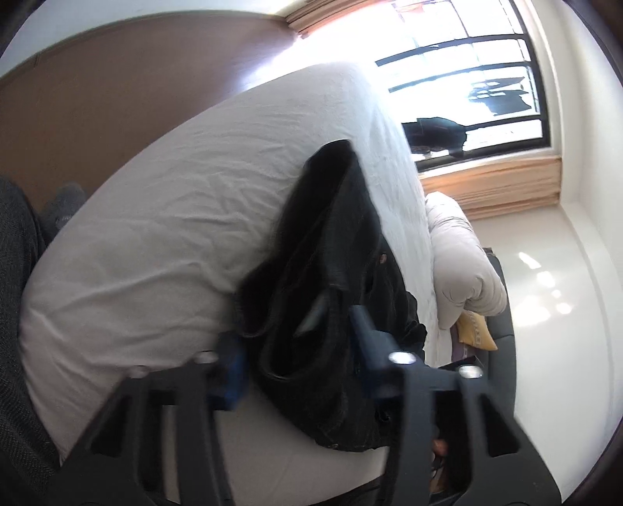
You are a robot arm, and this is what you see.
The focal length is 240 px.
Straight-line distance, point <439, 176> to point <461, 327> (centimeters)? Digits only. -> 161.7
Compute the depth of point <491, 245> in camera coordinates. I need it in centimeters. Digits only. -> 214.1
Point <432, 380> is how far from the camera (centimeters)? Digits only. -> 5.9
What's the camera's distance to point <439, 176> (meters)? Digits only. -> 2.214
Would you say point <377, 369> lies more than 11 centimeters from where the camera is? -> No.
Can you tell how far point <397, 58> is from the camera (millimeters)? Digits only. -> 1592
